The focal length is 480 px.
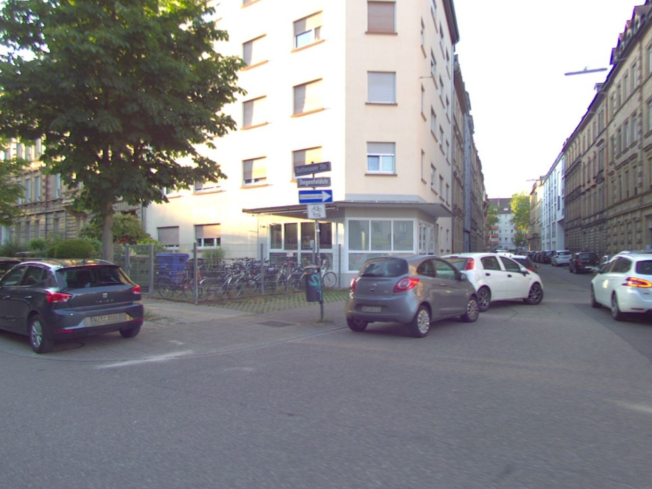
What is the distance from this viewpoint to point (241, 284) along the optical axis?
15.4 m

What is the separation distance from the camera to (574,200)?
191 feet

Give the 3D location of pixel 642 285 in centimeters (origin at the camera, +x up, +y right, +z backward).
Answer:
(-77, 620, -940)

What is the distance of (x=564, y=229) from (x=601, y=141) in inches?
1070

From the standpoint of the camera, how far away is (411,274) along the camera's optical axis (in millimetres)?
8757

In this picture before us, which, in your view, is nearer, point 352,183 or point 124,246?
point 124,246

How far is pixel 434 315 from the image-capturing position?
8984mm

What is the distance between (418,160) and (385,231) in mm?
3302

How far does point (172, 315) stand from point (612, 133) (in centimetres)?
3983

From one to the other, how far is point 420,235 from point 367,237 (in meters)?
2.92

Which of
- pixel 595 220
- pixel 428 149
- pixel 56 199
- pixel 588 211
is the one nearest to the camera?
pixel 428 149

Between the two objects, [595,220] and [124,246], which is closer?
[124,246]

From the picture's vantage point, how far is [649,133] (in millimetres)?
29239

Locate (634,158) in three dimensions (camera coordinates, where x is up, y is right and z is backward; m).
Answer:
(5.62, 20.76, -32.23)

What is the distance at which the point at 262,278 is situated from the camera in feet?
51.3

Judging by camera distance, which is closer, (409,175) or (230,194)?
(409,175)

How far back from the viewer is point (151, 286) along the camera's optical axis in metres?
15.2

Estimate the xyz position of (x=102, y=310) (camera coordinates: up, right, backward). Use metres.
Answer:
(-1.06, -3.71, -7.93)

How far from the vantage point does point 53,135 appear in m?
11.1

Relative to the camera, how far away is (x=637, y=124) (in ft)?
104

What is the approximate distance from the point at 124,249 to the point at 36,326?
912 centimetres

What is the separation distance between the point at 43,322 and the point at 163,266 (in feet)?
23.9

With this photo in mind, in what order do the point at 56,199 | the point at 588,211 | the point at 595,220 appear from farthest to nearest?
the point at 588,211, the point at 595,220, the point at 56,199
